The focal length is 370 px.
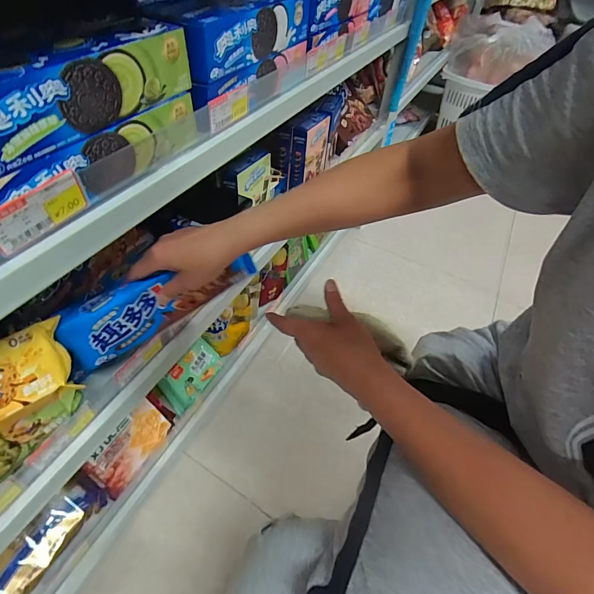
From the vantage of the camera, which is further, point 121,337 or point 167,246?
point 121,337

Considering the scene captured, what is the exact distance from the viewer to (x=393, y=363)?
0.401 m

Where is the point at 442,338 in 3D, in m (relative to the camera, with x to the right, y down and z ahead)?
(0.170, 0.044, 0.454)

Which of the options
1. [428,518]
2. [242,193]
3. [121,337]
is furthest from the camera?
[242,193]

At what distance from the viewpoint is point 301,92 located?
49.5 centimetres

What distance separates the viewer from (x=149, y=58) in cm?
27.9

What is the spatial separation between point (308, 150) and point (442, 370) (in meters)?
0.445

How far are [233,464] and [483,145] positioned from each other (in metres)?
0.758

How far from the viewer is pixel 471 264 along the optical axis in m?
1.079

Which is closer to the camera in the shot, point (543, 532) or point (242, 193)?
point (543, 532)

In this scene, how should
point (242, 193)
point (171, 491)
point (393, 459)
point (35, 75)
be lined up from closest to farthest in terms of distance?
point (35, 75) → point (393, 459) → point (242, 193) → point (171, 491)

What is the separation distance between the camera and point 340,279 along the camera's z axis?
43.81 inches

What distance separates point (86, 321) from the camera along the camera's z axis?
1.251ft

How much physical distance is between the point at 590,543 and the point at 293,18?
538mm

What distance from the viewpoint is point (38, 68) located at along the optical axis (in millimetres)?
220

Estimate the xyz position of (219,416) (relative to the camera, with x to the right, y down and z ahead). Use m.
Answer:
(-0.174, 0.254, 0.859)

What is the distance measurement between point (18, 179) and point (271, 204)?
203 millimetres

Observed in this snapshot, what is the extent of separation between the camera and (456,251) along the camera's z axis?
106.7 cm

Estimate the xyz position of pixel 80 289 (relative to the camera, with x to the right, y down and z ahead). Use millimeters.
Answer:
(-274, -13, 460)

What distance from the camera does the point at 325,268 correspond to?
109.4 cm

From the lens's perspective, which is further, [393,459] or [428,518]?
[393,459]

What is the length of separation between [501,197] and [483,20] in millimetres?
1507

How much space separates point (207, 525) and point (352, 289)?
2.192 feet
